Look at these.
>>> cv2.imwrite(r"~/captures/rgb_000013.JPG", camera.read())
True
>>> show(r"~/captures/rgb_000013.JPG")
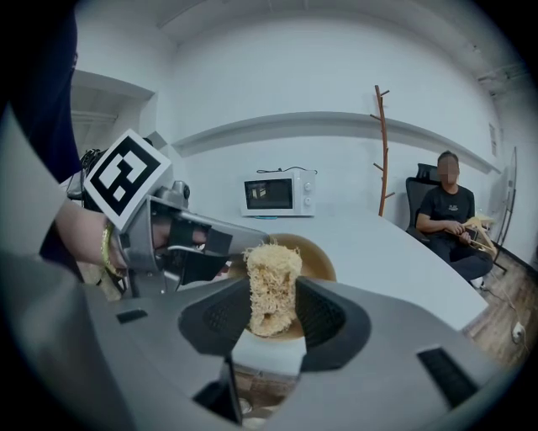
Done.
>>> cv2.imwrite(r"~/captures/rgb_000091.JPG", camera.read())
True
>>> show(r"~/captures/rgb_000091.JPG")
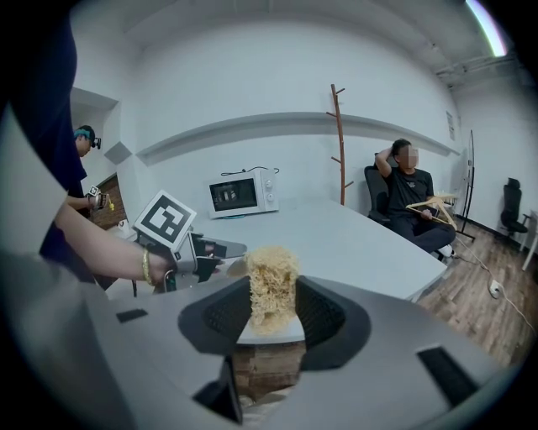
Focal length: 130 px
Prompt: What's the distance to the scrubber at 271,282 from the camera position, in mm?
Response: 102

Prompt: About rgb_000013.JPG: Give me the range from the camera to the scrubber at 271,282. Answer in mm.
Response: 102

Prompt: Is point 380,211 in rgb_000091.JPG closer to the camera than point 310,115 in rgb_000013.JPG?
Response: no

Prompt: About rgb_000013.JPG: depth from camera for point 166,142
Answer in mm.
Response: 1027

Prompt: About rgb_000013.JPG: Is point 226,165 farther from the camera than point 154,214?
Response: yes

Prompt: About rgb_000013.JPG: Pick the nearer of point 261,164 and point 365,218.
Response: point 365,218

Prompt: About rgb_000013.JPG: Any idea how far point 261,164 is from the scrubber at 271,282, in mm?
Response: 1120

